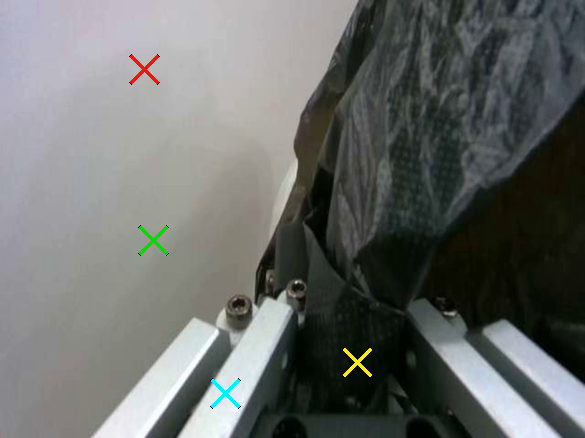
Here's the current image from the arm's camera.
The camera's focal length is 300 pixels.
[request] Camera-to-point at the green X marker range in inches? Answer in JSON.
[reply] {"value_in": 11}
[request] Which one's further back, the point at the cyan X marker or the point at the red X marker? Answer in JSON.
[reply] {"value": "point at the red X marker"}
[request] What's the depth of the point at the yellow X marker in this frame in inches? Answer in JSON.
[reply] {"value_in": 3}
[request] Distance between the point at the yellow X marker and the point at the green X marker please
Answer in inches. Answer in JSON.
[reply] {"value_in": 9}
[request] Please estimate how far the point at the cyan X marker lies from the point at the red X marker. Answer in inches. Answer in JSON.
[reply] {"value_in": 9}
